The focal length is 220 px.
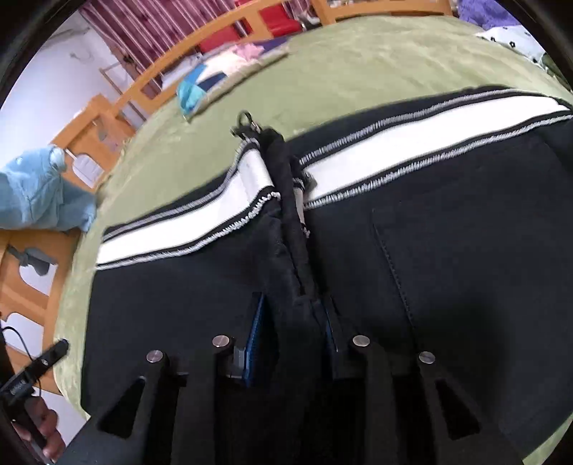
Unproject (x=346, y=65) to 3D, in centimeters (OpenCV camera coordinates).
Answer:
(9.9, -32.0, 29.2)

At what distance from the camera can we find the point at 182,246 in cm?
15.3

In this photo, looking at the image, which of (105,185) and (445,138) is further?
(105,185)

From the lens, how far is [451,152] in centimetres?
10.4

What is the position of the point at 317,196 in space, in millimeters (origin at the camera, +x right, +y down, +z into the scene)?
(16, -29, 133)

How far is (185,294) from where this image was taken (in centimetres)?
13.7

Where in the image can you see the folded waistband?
[255,170]

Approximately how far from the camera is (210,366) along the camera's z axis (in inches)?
2.31

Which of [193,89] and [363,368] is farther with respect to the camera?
[193,89]

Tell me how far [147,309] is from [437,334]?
19.3 centimetres

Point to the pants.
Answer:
(447, 251)

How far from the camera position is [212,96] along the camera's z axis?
0.431 metres

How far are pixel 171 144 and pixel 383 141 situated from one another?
488 mm

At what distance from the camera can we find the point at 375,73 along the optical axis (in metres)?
0.245

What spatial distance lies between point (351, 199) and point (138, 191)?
0.446 meters

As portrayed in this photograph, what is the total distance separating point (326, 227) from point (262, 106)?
0.955 feet

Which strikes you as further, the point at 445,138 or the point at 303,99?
the point at 303,99

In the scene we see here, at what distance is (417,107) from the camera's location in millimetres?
123

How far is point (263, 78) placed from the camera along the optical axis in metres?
0.403
